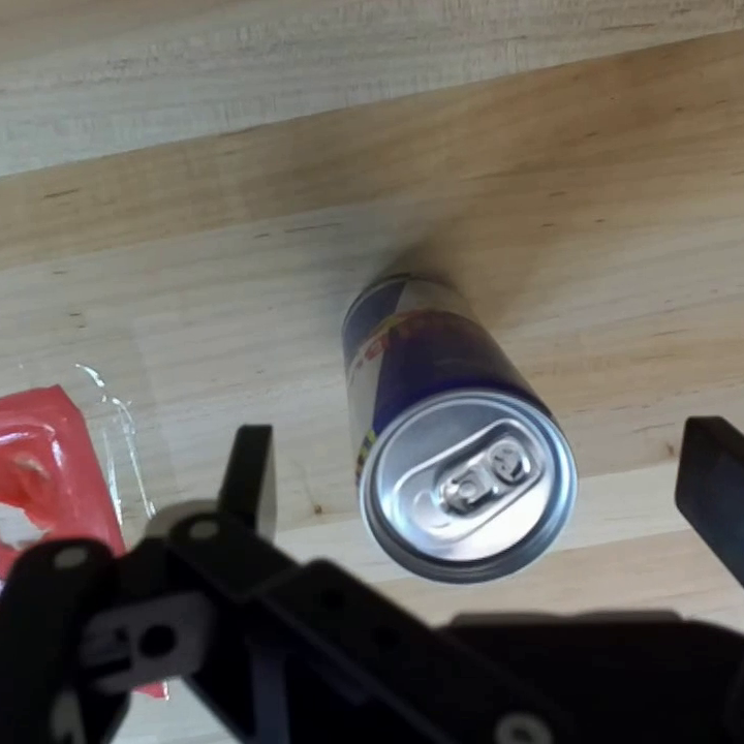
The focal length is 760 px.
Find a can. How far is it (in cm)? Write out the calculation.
Location: (426, 361)
Edges: (351, 436), (553, 415)
Size in pixels = sqrt((553 - 351)^2 + (436 - 415)^2) = 203 px
Actual size: about 4.8 cm
Depth = focal length * actual size / size in pixels = 760 * 4.8 / 203 = 18.0 cm
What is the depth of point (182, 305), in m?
0.284
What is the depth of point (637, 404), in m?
0.300
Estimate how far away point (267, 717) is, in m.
0.101
